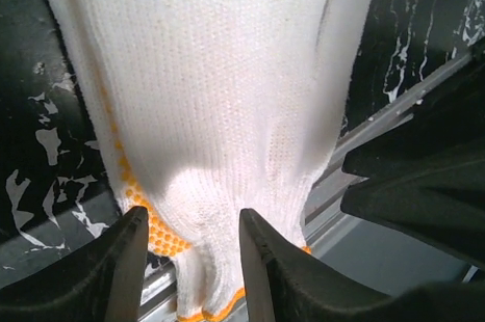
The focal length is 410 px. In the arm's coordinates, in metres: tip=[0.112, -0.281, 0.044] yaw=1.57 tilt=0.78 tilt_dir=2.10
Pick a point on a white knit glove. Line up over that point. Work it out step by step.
White knit glove: at (213, 64)
Where the gripper would land: (167, 197)
Gap right in the picture ≈ 0.020 m
Gap up in the picture ≈ 0.049 m
Picture right, in the arm's axes = (cos(yaw), sin(yaw)) = (cos(1.57), sin(1.57)) = (0.001, 1.000)
Picture up, in the arm's axes = (-sin(yaw), cos(yaw)) = (-1.000, 0.001)
Move = gap right × picture right + gap up × picture up = 0.020 × (0.001, 1.000) + 0.049 × (-1.000, 0.001) = (-0.049, 0.020) m
Goal = tip + move = (0.112, -0.281) + (-0.049, 0.020) = (0.063, -0.261) m
Distance to move = √((-0.049)² + 0.020²) = 0.053 m
Lined up before the move (within 0.02 m)? 0.053 ≥ 0.02, so no
